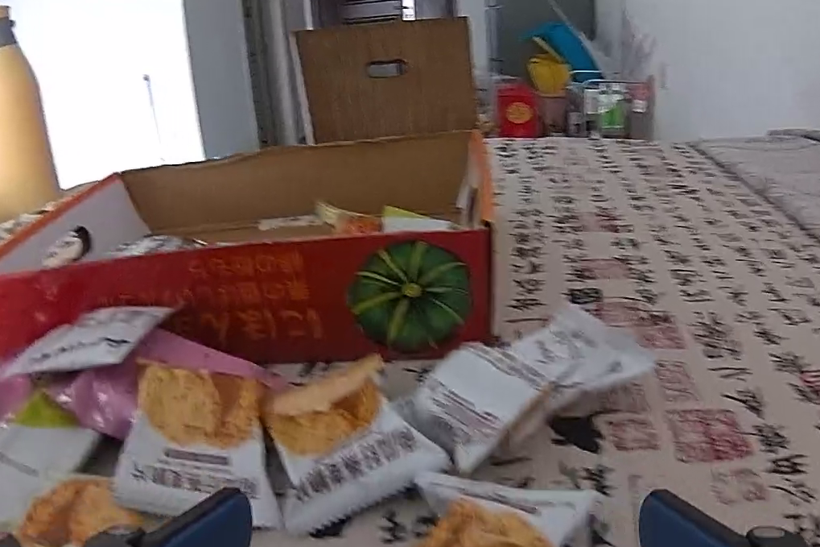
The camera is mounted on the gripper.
If a scanner moves across this frame left to right, which of the pink packet at (99, 398) or the white packet at (479, 395) gets scanned earlier? Format: JSON Answer: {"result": "the pink packet"}
Want the red box at (282, 292) closer to the image centre? Push it from which side, left or right? Format: JSON Answer: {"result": "left"}
If the cracker packet at (349, 453) should be pushed toward the white packet at (479, 395), do the fingers go on its left or right side in the camera image? Format: JSON Answer: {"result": "left"}
